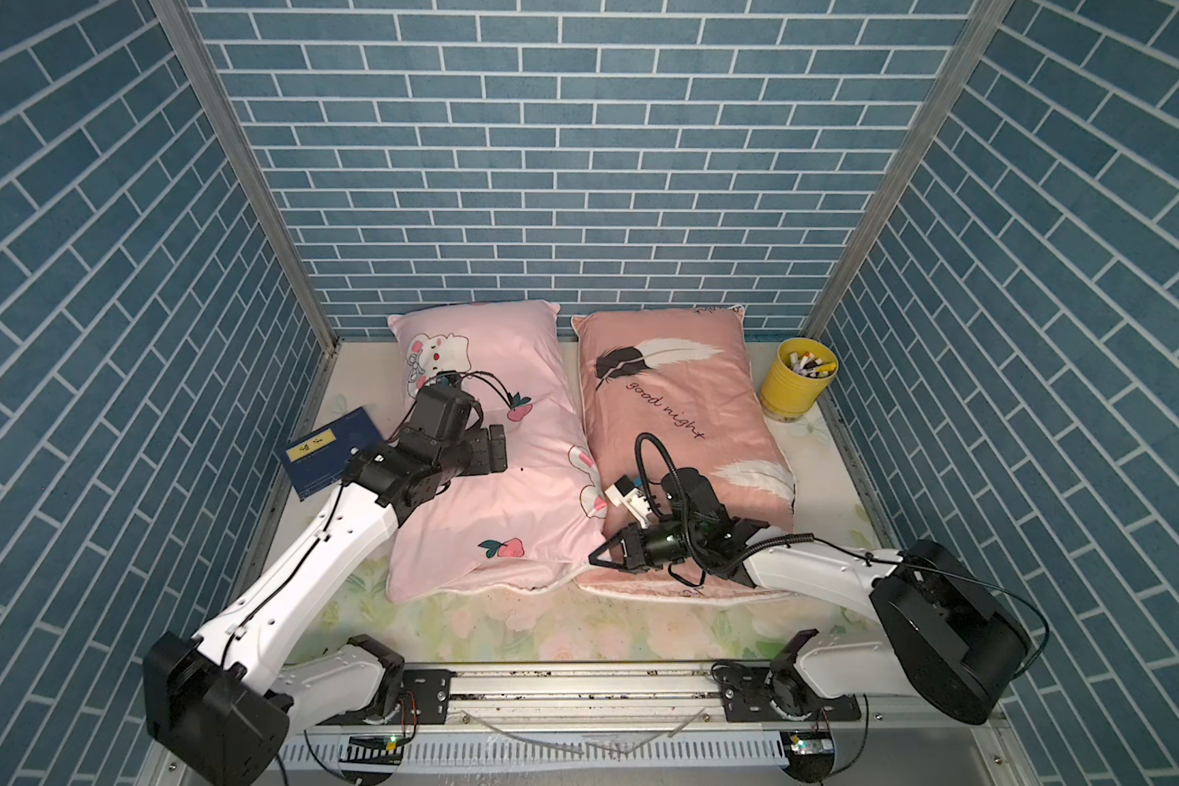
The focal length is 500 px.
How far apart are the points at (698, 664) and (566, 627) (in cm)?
21.6
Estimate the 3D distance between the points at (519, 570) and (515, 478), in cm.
15.7
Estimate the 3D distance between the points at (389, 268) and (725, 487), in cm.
82.8
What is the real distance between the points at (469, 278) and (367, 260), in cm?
22.3
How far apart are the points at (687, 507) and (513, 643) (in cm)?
36.7
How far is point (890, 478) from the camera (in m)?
0.985
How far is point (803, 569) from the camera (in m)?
0.554
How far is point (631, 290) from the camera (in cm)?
116.6
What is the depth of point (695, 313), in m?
1.176
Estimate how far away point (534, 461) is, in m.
0.880
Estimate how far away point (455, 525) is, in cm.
82.0
